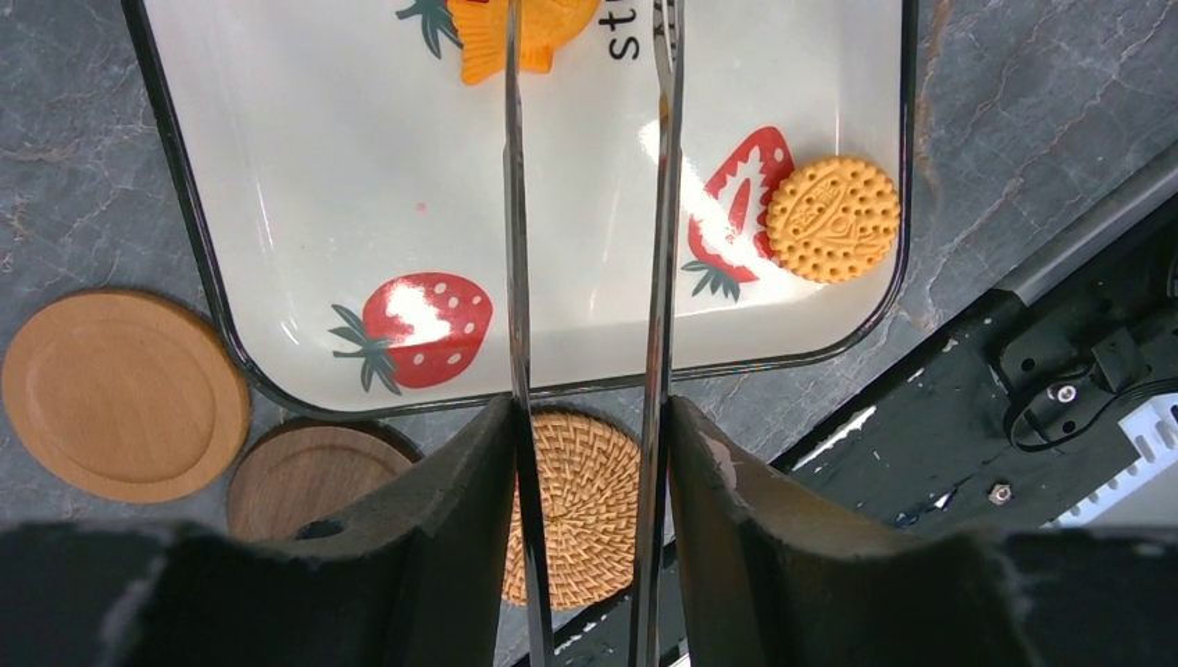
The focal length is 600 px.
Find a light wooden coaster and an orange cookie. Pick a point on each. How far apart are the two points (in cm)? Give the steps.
Light wooden coaster: at (124, 388), depth ≈ 23.5 cm
Orange cookie: at (832, 221), depth ≈ 22.5 cm
Gap across the image ≈ 28.3 cm
Depth gap = 23.5 − 22.5 = 1.0 cm
Straight-line distance = √(gap across the image² + depth gap²) = √(28.3² + 1.0²) = 28.3 cm
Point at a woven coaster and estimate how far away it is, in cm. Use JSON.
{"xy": [586, 455], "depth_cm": 25.8}
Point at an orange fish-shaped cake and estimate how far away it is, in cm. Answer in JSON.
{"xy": [484, 47], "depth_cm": 21.2}
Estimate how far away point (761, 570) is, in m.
0.062
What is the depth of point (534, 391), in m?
0.239
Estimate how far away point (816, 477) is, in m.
0.277
